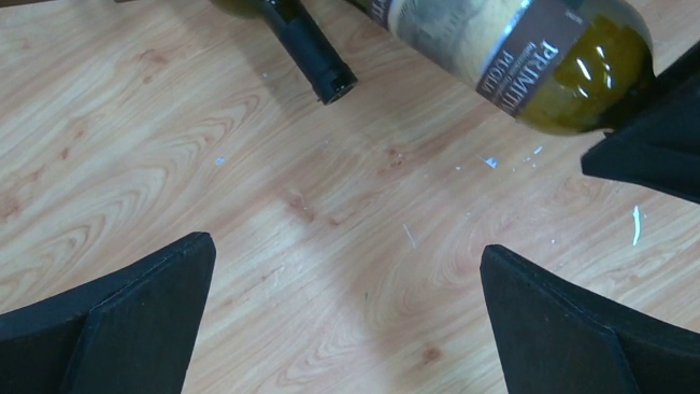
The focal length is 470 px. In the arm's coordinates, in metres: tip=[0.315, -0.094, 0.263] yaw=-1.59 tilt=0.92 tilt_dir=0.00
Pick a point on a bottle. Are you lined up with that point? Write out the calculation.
Bottle: pixel (499, 13)
Spot straight below the gripper: (356, 224)
Offset right in the image ≈ 0.067 m
Offset up in the image ≈ 0.104 m
Image right, in the arm's axes = (cos(yaw), sin(yaw)) = (cos(-1.59), sin(-1.59)) = (-0.019, -1.000)
Image up, in the arm's axes = (-sin(yaw), cos(yaw)) = (1.000, -0.019)
Move = offset right × image right + offset up × image up = 0.067 × (-0.019, -1.000) + 0.104 × (1.000, -0.019) = (0.103, -0.069) m
New position = tip + move = (0.315, -0.094) + (0.103, -0.069) = (0.418, -0.163) m
Distance to move = √(0.103² + (-0.069)²) = 0.124 m
Lined up (within 0.02 m)? 0.124 ≥ 0.02, so no
